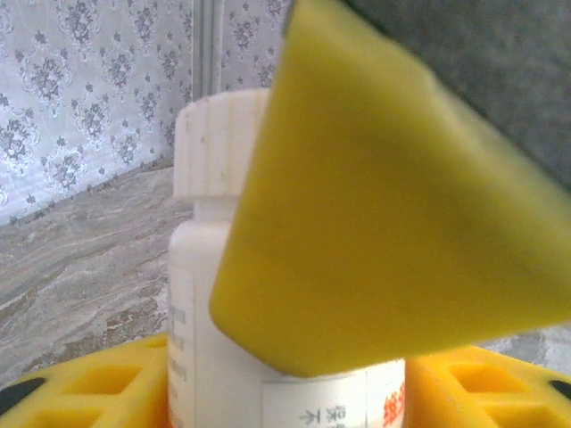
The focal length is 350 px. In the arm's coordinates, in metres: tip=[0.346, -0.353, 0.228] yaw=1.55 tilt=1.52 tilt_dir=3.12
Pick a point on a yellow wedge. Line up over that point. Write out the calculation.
Yellow wedge: pixel (384, 205)
Going straight down, the gripper lands: below the image
Offset right in the image ≈ 0.002 m
Offset up in the image ≈ -0.033 m (measured in the arm's xy plane; from this camera angle, the point appears above the landing spot)
Image right, in the arm's axes = (cos(yaw), sin(yaw)) = (cos(1.55), sin(1.55)) = (0.021, 1.000)
Image up, in the arm's axes = (-sin(yaw), cos(yaw)) = (-1.000, 0.021)
Move = offset right × image right + offset up × image up = 0.002 × (0.021, 1.000) + (-0.033) × (-1.000, 0.021) = (0.033, 0.001) m
Goal = tip + move = (0.346, -0.353) + (0.033, 0.001) = (0.379, -0.352) m
Distance to move = √(0.033² + 0.001²) = 0.033 m
Lined up before the move (within 0.02 m)? 0.033 ≥ 0.02, so no
